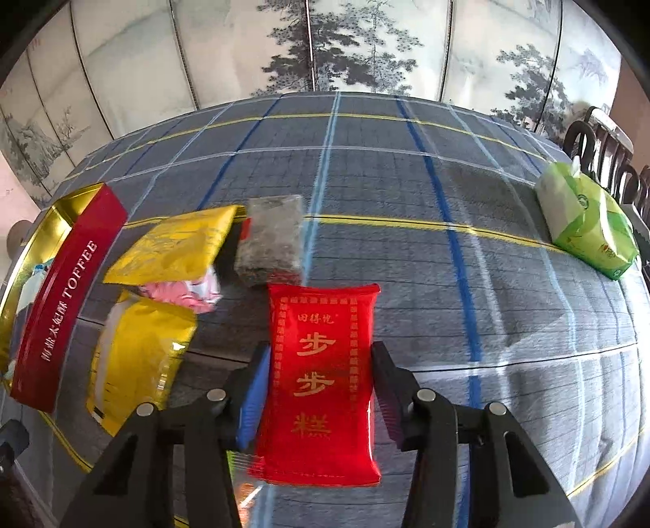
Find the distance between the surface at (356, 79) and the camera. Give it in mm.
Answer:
660 mm
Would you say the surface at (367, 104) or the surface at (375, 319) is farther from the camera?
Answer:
the surface at (367, 104)
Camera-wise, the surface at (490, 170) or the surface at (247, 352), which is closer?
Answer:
the surface at (247, 352)
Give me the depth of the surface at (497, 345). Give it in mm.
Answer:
119 mm
